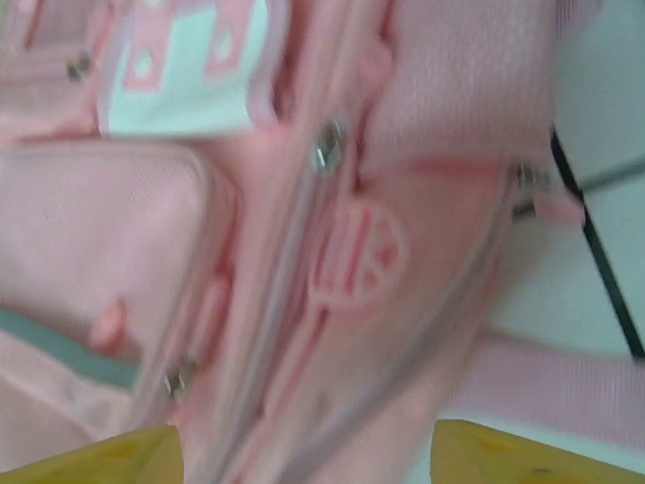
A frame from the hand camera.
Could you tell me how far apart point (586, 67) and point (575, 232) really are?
6.1 cm.

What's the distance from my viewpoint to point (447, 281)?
14.1 cm.

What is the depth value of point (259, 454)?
15.7 cm.

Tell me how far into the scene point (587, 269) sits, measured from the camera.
16.9 cm.

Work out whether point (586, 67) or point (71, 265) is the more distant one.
Point (71, 265).

